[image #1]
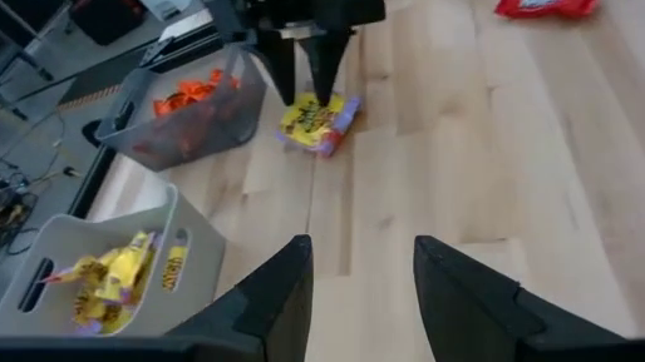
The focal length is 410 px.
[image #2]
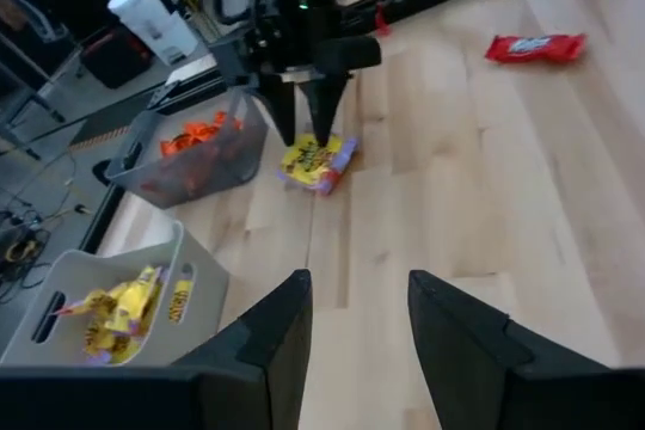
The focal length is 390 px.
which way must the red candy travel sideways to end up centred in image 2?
Left
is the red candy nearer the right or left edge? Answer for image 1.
Right
